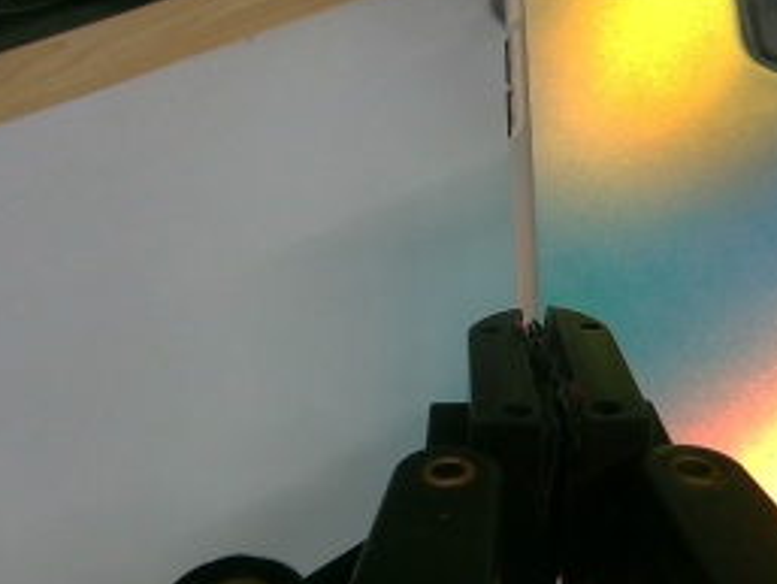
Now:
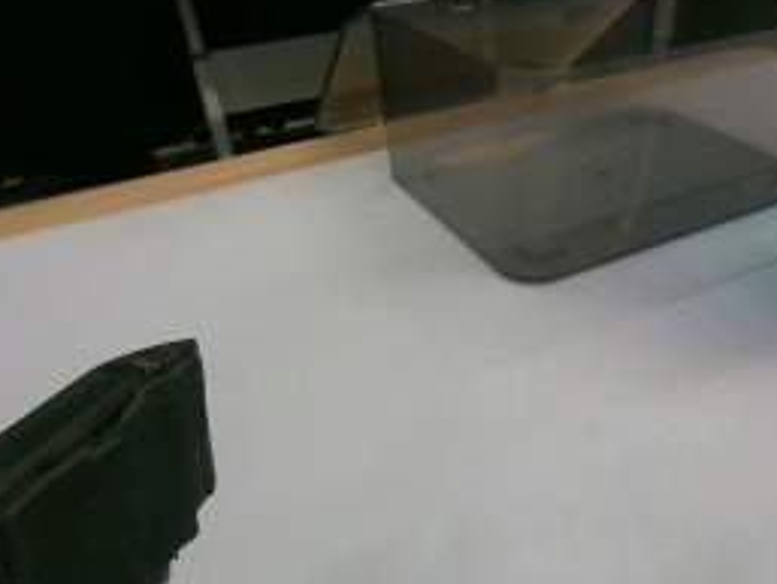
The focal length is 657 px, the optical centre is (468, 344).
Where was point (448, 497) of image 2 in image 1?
hidden
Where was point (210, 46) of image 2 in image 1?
out of view
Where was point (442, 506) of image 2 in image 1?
hidden
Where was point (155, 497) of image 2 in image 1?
on the gripper
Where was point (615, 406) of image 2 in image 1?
out of view
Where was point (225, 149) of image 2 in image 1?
out of view
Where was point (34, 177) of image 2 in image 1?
out of view
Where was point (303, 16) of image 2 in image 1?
out of view
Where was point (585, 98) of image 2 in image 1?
out of view
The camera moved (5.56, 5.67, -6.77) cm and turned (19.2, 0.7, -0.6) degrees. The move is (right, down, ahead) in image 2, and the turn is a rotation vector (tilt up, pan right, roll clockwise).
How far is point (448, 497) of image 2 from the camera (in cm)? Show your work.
In image 1: hidden, so can't triangulate
Estimated depth ≈ 21.4 cm
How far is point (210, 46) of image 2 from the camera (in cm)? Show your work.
In image 1: out of view, so can't triangulate
Estimated depth ≈ 151.4 cm
